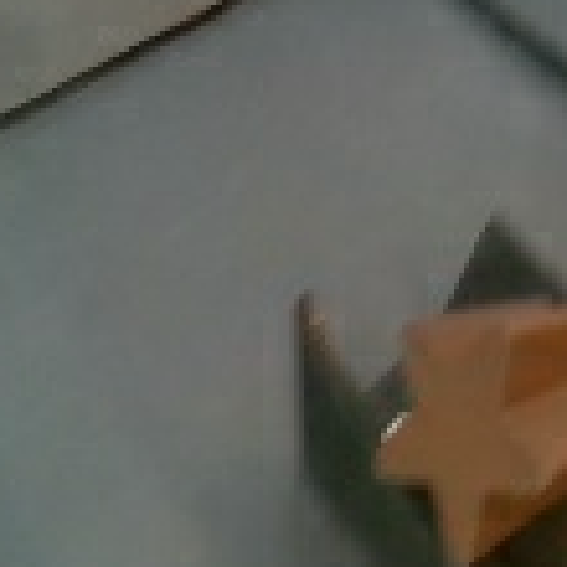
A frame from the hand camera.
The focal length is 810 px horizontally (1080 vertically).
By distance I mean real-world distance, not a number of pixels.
* **the point at (414, 2) → the point at (105, 33) length:** 177 millimetres
* **depth to the point at (28, 59):** 422 millimetres
* **the point at (105, 33) observed depth:** 436 millimetres
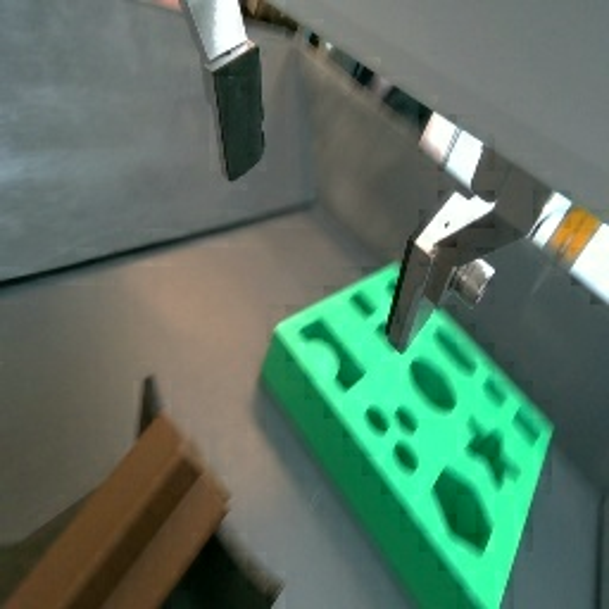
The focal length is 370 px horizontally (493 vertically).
* **the point at (522, 334) → the board near (410, 417) length:** 247 millimetres
* **depth to the board near (410, 417):** 337 millimetres
* **the point at (72, 400) observed depth:** 278 millimetres
